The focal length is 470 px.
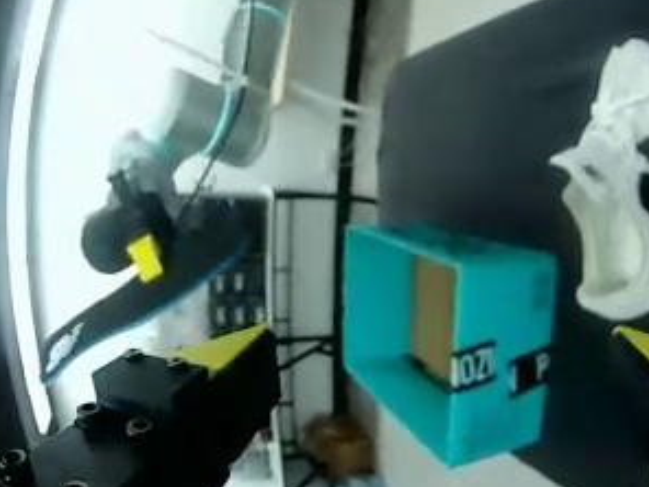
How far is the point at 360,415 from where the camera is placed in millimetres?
3446

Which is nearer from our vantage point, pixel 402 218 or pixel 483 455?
pixel 483 455

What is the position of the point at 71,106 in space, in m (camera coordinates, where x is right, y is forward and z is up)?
(-1.817, 2.785, 0.821)

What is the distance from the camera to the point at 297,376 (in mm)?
3623

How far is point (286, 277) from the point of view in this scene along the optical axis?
137.26 inches

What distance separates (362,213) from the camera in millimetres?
3350

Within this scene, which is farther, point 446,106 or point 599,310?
point 446,106

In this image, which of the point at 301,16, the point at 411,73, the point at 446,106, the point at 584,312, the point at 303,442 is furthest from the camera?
the point at 303,442

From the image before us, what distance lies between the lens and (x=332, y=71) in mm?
3362

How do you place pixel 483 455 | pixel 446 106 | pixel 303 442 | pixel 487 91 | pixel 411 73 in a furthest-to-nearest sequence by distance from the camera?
pixel 303 442 > pixel 411 73 > pixel 446 106 > pixel 487 91 > pixel 483 455

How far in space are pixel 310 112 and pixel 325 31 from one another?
2.157ft

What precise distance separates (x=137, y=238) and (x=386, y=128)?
2.509ft

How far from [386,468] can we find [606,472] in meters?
2.88

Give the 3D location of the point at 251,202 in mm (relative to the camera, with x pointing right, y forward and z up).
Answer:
(-472, 2932, 244)

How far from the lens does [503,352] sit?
0.54 m

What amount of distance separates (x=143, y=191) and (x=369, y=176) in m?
2.82

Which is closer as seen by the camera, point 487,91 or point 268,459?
point 487,91

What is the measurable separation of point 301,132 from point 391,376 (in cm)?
268.9

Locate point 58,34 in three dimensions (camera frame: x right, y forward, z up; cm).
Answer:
(-198.4, 264.4, 129.7)

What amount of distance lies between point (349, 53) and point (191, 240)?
3308mm

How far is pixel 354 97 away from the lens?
11.305 ft

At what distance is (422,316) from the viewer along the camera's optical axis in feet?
2.99

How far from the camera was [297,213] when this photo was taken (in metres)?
3.43
